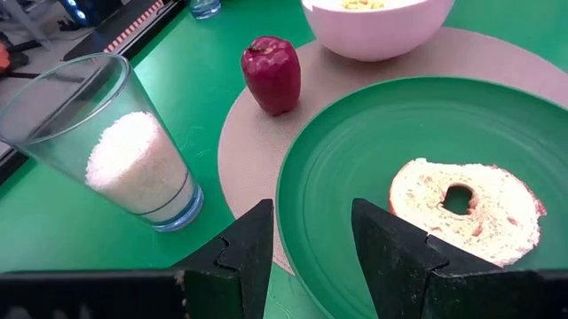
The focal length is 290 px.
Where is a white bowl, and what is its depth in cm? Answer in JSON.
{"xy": [374, 35], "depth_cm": 29.9}
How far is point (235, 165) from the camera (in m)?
0.31
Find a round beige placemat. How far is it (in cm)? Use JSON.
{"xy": [462, 53], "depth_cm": 35.4}
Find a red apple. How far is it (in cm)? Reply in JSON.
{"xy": [269, 58], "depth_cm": 28.7}
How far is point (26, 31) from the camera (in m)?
2.76
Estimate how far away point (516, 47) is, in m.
0.34
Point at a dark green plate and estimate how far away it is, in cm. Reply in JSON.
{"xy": [448, 120], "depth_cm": 27.2}
